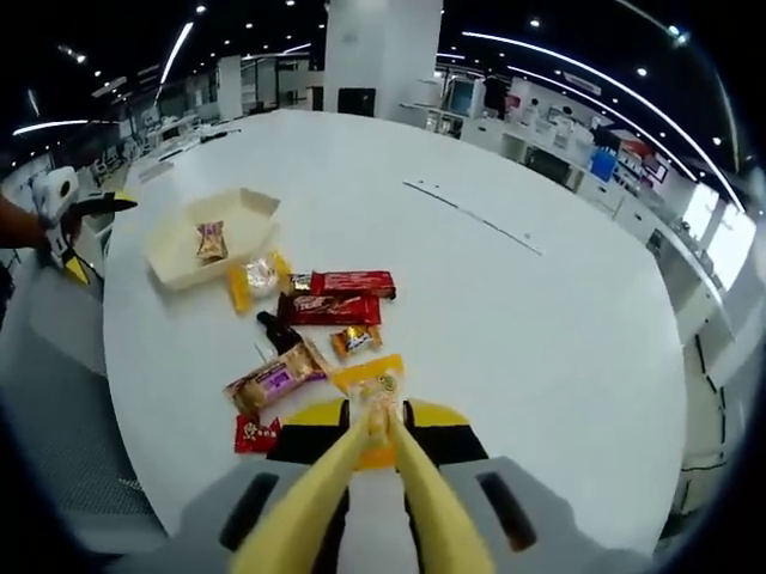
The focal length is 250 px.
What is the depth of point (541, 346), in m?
0.231
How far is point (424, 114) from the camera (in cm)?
273.9
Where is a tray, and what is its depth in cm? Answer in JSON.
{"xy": [245, 209], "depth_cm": 35.4}
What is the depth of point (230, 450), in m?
0.142
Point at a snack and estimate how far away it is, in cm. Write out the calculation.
Pixel: (352, 340)
Opposite edges: (334, 348), (378, 332)
Apparent size = sqrt((378 - 334)^2 + (348 - 332)^2) = 47 px
True size: about 4.1 cm
Depth = focal length * true size / apparent size = 250 * 4.1 / 47 = 21.8 cm
